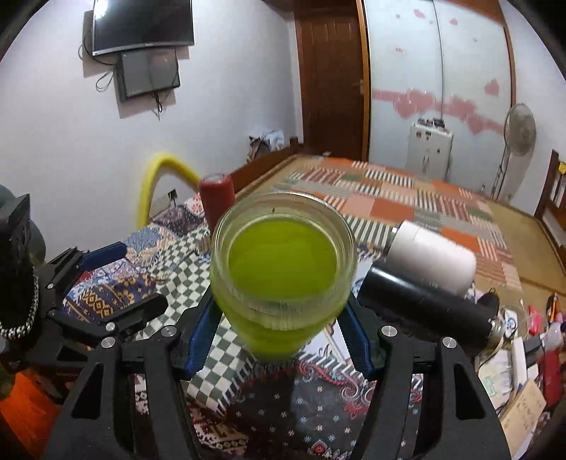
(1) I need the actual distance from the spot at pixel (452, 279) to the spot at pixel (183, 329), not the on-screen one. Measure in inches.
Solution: 11.1 inches.
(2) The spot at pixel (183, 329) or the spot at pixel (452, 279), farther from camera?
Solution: The spot at pixel (452, 279).
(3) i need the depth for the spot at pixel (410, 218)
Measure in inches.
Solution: 28.6 inches.
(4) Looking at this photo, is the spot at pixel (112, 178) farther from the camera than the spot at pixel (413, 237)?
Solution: Yep.
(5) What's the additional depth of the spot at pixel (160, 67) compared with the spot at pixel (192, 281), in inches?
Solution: 20.2 inches.
